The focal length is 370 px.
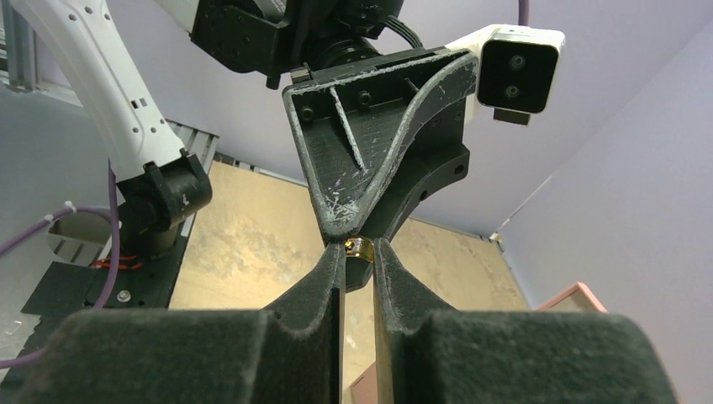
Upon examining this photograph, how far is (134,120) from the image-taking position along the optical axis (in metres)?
0.370

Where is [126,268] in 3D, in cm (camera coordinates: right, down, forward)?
(-28.7, 7.3, 43.8)

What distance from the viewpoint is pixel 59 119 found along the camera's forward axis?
565 mm

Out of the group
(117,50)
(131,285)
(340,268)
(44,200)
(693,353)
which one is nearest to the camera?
(340,268)

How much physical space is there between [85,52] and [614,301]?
86.5 cm

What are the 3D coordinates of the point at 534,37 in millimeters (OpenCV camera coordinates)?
(97, -97, 206)

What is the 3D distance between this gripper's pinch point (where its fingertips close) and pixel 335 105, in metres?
0.070

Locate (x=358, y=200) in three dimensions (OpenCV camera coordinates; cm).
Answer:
(-0.2, -0.3, 14.3)

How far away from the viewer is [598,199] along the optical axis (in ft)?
2.488

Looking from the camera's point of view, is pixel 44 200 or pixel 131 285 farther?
pixel 44 200

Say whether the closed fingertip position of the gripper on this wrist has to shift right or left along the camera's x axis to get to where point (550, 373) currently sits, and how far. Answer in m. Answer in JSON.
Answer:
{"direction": "right", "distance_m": 0.017}

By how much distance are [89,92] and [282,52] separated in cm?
23.1

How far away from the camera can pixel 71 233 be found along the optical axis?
0.446 meters

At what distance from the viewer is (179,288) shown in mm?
469

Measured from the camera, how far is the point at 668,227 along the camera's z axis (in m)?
0.629

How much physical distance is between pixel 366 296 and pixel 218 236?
0.831ft

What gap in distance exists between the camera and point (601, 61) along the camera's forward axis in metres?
0.691

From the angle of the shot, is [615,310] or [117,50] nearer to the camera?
[117,50]

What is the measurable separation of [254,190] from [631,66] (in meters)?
0.765

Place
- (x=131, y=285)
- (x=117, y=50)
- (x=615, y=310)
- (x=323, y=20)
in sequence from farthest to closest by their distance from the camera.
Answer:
(x=615, y=310) → (x=131, y=285) → (x=117, y=50) → (x=323, y=20)

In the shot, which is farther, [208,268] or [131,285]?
[208,268]

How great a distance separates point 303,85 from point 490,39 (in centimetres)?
11.4

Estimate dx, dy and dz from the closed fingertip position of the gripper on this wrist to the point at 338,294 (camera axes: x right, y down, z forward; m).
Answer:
(-0.005, 0.006, -0.059)

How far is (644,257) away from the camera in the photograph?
0.651 meters

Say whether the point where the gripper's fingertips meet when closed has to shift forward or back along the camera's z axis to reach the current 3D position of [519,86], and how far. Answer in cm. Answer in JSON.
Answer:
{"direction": "forward", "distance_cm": 6.8}

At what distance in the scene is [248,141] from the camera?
727 mm

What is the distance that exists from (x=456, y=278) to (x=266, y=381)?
75.9cm
